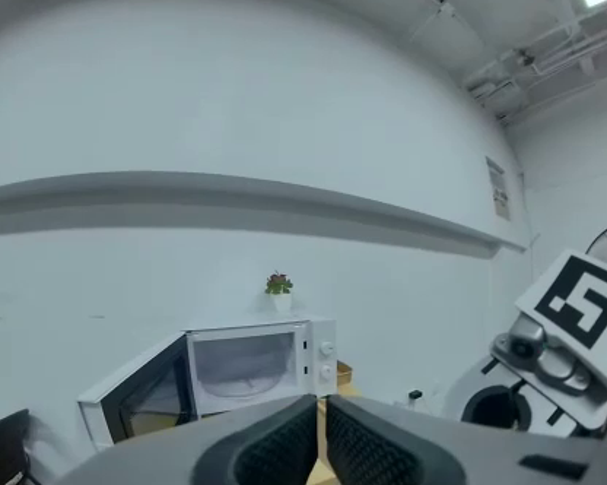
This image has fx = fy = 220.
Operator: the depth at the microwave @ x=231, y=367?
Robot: I'd say 71.7 cm.
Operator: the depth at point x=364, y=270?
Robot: I'd say 109.5 cm.
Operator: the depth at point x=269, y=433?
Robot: I'd say 5.8 cm.
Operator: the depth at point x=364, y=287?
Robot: I'd say 107.7 cm.
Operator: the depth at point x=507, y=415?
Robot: I'd say 9.3 cm.
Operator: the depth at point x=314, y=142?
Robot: I'd say 95.6 cm.
